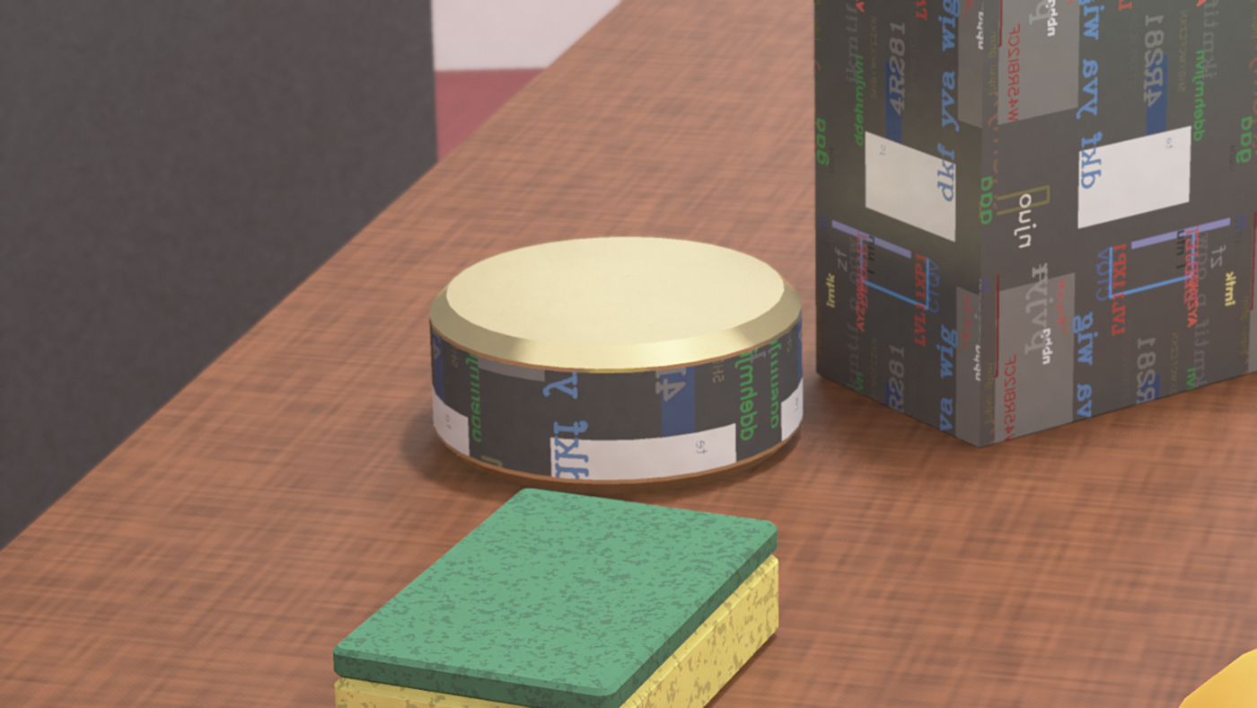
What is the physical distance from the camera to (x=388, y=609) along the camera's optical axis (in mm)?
742

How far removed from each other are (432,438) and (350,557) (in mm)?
72

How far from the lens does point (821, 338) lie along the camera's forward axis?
926 millimetres

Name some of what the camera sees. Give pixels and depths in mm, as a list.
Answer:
- sponge (572,611): 739 mm

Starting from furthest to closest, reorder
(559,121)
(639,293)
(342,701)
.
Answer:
(559,121) → (639,293) → (342,701)

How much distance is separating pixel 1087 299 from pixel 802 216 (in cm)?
17.3

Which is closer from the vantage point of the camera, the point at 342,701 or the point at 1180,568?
the point at 342,701

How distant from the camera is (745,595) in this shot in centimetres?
76.6

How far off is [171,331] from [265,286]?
101 mm

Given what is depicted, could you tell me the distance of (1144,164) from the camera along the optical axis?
0.887m

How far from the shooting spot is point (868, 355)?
91.1cm

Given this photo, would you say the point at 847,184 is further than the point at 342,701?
Yes

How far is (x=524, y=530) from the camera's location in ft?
2.553

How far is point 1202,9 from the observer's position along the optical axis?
88.4cm

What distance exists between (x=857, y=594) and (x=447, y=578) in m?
0.097

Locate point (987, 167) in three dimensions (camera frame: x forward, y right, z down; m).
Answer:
(0.861, 0.079, -0.041)

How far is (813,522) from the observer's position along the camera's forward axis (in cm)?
84.4

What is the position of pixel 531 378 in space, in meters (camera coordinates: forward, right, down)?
(0.853, -0.021, 0.005)
